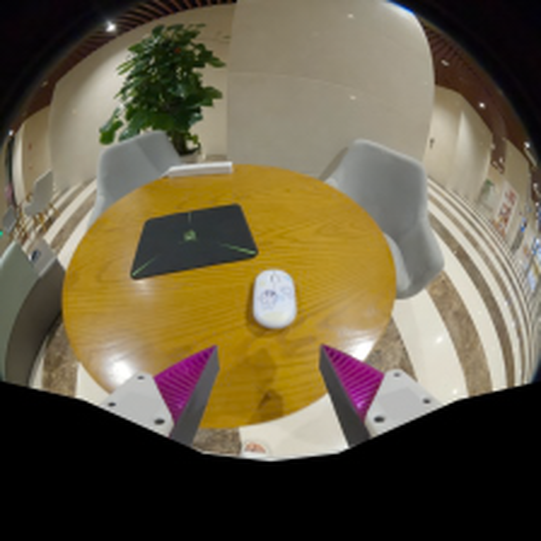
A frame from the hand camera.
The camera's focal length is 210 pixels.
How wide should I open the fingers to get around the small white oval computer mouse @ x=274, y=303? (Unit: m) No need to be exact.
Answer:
about 0.06 metres
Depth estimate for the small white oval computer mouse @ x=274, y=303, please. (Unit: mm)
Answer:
about 282 millimetres
